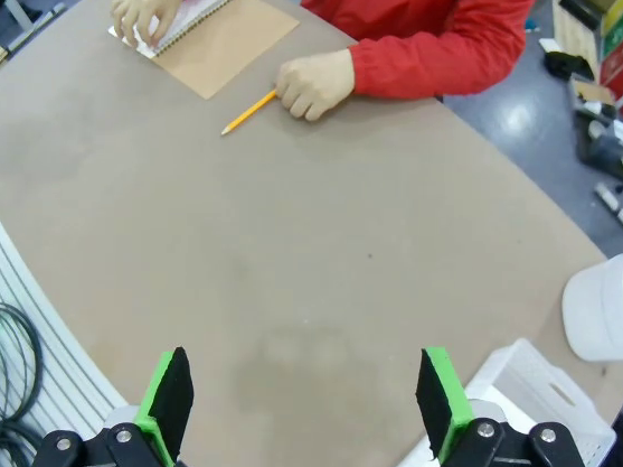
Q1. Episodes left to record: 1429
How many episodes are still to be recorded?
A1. 1429 episodes

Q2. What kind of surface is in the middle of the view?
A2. A plain beige tabletop

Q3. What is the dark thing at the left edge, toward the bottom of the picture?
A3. It is a coiled dark cable.

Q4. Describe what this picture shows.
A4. A person in red sleeves holds a pencil and a notebook at a table, with two black and green gripper fingers in the foreground and white containers on the right.

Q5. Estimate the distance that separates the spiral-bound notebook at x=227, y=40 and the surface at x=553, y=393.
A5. Approx. 687 millimeters

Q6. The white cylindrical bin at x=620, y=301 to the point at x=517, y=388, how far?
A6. Approx. 170 millimeters

